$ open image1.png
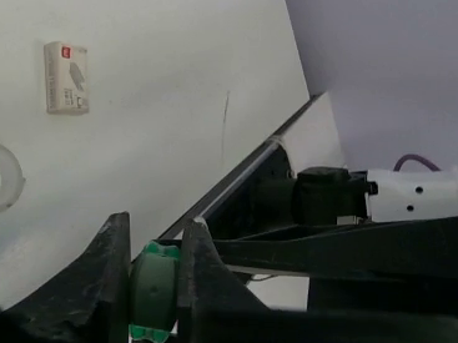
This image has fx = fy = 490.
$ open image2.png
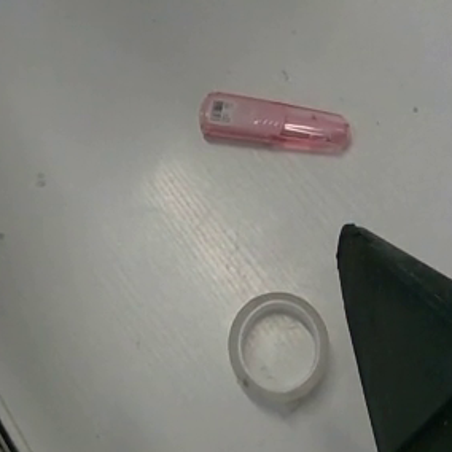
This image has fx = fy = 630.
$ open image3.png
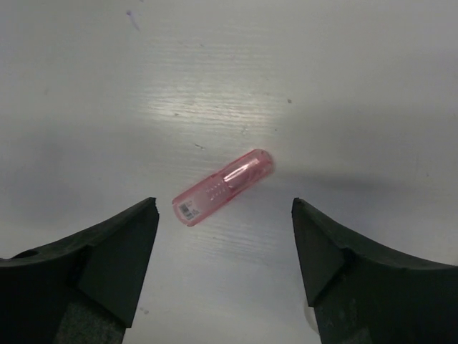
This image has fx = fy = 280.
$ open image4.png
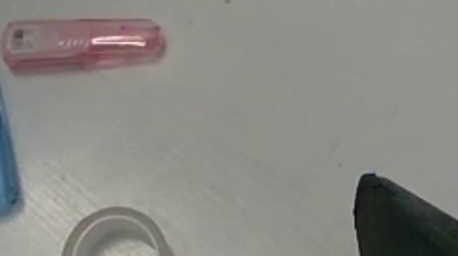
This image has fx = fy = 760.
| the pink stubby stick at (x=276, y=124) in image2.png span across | 3 cm |
